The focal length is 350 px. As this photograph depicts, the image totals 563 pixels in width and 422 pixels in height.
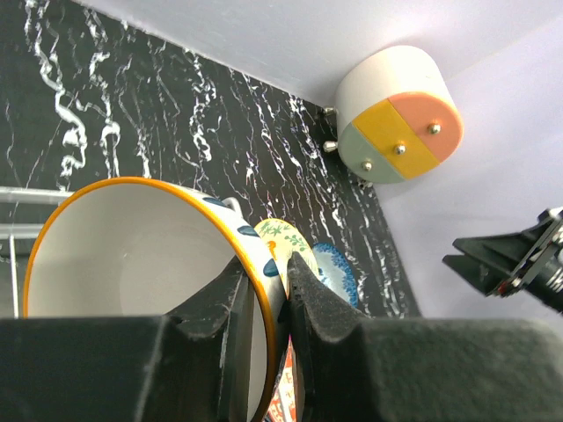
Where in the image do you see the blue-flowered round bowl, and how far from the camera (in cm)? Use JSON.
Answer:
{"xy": [339, 273], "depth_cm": 53.2}

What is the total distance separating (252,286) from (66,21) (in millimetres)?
446

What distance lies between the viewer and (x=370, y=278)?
690 mm

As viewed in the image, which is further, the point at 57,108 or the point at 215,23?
the point at 215,23

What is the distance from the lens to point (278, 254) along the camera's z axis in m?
0.447

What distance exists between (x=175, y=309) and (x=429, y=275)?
2.862 ft

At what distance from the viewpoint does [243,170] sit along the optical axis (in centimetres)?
52.7

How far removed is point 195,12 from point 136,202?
457mm

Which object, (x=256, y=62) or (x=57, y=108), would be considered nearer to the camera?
(x=57, y=108)

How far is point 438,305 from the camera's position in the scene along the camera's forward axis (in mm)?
823

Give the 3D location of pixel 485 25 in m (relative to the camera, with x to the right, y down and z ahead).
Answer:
(0.432, -0.386, 0.701)

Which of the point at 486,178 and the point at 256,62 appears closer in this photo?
the point at 256,62

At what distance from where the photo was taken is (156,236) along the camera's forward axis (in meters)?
0.164

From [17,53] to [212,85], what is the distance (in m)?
0.268

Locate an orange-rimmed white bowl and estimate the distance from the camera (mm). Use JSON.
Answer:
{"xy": [133, 255], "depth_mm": 167}

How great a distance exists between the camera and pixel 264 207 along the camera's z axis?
1.734 feet

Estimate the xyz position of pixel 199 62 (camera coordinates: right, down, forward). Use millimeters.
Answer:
(-121, -241, 550)

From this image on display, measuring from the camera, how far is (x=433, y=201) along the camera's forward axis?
84.9 centimetres

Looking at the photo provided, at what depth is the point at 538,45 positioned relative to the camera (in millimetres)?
732
